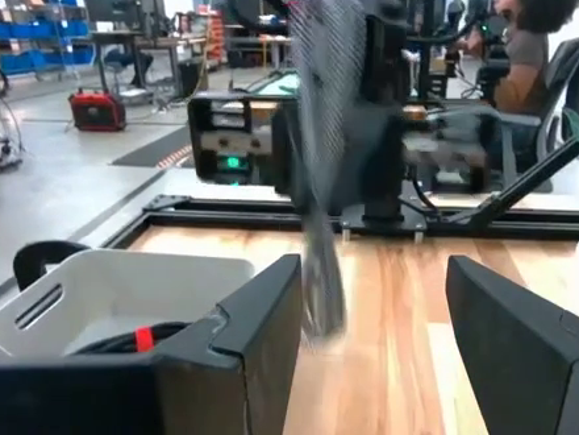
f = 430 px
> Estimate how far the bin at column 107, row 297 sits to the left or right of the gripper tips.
Left 25.9 cm.
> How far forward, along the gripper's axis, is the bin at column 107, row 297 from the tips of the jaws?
Approximately 28.2 cm.
